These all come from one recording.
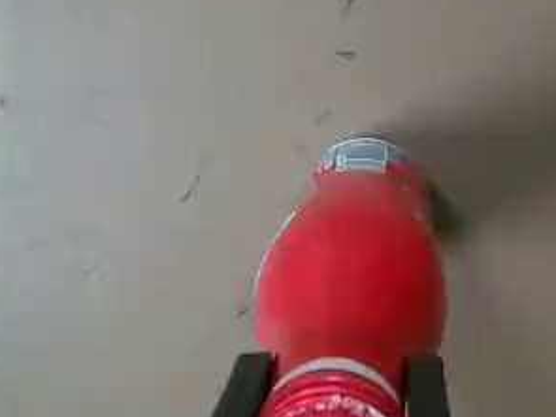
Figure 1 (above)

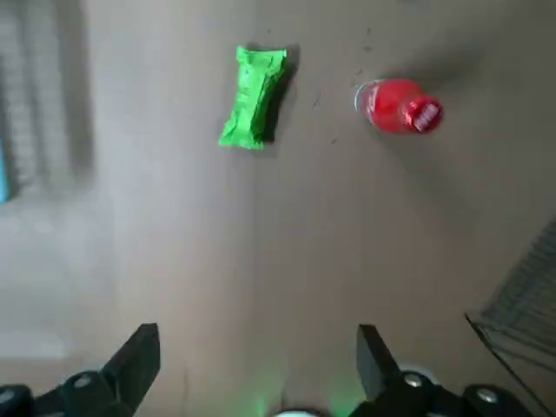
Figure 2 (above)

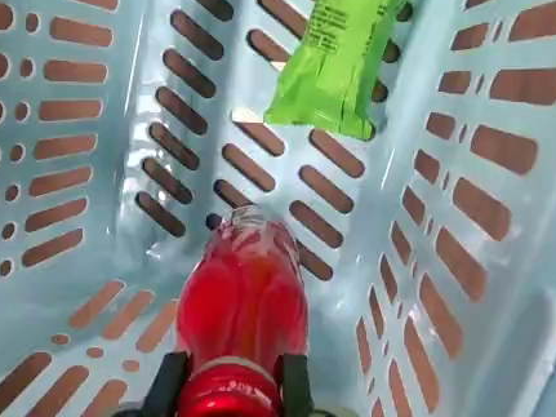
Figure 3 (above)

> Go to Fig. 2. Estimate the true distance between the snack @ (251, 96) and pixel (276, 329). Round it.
That's roughly 0.38 meters.
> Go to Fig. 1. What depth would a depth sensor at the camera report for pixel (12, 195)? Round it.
I'd estimate 0.32 meters.
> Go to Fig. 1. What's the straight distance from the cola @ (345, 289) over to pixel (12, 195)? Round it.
Around 0.20 meters.
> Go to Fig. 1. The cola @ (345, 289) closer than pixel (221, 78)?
yes
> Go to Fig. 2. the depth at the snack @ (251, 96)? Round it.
Its depth is about 0.39 meters.
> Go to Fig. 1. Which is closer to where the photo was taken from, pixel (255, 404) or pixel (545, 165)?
Going with pixel (255, 404).
